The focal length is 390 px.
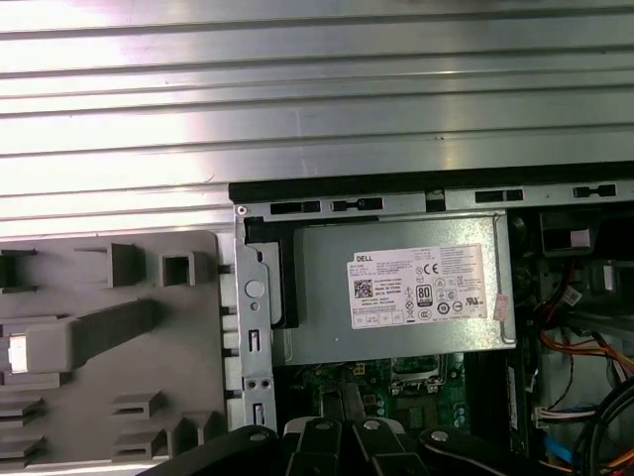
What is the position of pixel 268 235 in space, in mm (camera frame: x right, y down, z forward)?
(-26, -4, 209)

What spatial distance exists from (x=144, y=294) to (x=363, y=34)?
0.332m

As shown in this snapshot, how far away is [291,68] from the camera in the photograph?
1.267ft

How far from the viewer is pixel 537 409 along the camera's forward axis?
0.339 m

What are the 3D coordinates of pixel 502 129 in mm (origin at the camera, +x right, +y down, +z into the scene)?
(185, -113, 388)

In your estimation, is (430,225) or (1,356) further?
(1,356)

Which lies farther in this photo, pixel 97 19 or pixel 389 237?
pixel 97 19

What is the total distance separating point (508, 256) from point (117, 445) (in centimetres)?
35.3

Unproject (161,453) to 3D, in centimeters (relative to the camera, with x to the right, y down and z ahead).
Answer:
(-13.7, 18.6, 34.2)

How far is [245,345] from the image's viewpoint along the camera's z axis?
0.666 ft

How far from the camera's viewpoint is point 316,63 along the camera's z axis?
0.387 metres

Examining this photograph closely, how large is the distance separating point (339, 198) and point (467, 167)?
0.227 meters

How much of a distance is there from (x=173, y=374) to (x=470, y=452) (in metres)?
0.329

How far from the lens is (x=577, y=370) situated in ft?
1.164

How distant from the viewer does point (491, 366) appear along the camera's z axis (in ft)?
1.170

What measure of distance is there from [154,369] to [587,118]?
1.614ft

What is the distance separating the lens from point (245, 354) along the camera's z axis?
7.98 inches

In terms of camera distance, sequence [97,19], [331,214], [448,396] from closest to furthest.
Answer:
[331,214] → [448,396] → [97,19]

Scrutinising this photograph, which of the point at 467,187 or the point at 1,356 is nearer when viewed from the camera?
the point at 467,187

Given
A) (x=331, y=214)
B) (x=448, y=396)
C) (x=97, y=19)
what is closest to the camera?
(x=331, y=214)

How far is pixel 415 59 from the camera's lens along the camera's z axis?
1.277 ft

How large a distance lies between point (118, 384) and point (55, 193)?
0.193 m

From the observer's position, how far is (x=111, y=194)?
378mm
